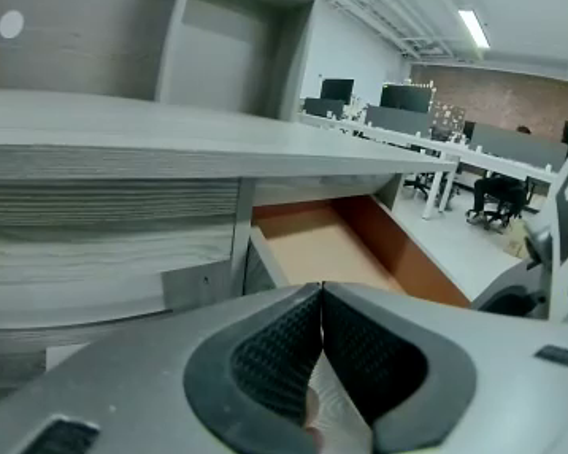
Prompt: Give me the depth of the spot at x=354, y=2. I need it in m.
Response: 2.555

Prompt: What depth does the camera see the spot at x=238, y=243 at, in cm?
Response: 17.2

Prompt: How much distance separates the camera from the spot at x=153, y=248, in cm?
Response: 13.9

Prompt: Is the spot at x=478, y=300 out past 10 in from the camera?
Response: no

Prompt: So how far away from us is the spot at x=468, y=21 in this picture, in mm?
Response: 1783

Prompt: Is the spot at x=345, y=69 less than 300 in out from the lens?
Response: yes

